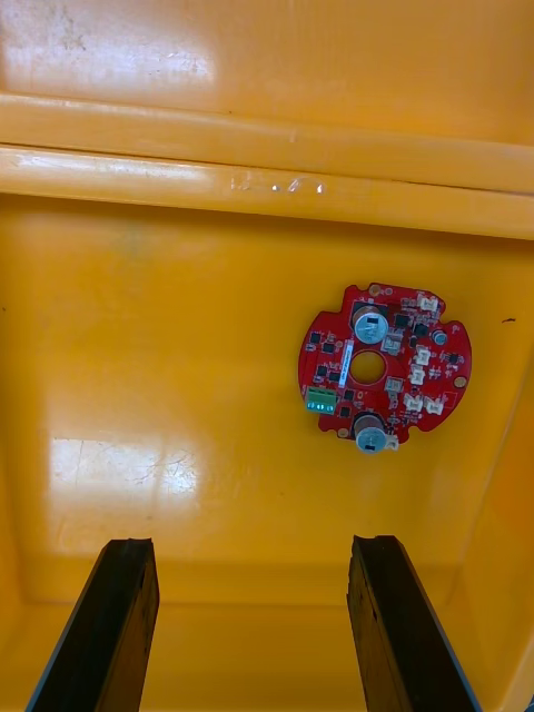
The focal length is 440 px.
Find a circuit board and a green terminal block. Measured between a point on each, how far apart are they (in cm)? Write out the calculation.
Circuit board: at (425, 369), depth: about 23.1 cm
Green terminal block: at (327, 402), depth: about 23.2 cm
Offset in the image plane: about 5.5 cm
Depth offset = 23.2 - 23.1 = 0.1 cm
Distance = sqrt(offset in the image plane^2 + depth offset^2) = sqrt(5.5^2 + 0.1^2) = 5.5 cm
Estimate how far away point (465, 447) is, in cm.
26.8
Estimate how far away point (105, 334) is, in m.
0.23
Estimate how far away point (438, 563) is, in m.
0.30
